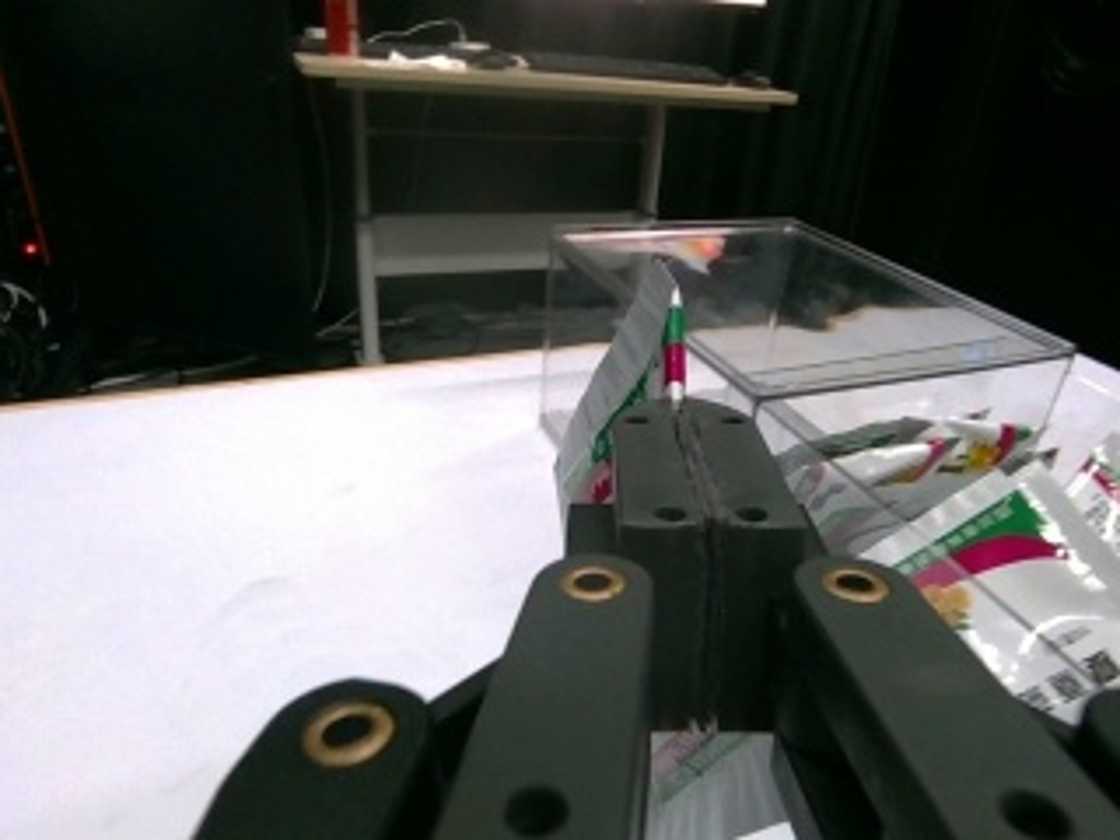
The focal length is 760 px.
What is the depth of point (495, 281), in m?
2.195
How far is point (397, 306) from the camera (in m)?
2.109
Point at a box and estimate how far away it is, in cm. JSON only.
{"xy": [841, 372], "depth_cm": 26.3}
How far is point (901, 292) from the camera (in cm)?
37.1
